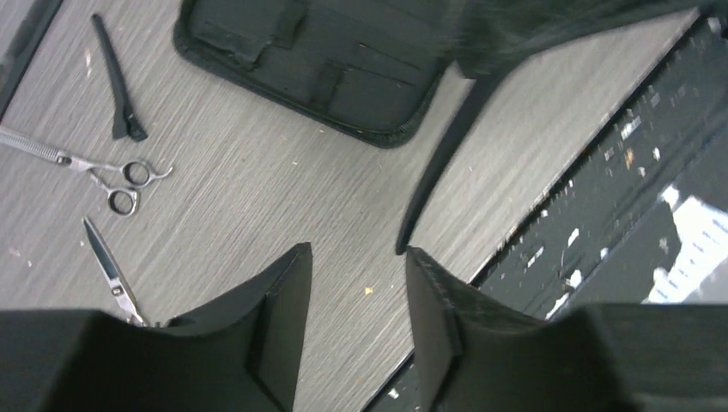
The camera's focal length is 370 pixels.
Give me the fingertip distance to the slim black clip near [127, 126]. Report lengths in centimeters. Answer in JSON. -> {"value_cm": 26.0}
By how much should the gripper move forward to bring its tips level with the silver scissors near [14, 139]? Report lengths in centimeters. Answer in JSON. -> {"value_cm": 17.7}
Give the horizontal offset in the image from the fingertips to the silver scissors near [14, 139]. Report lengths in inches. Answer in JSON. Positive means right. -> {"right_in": -12.2}
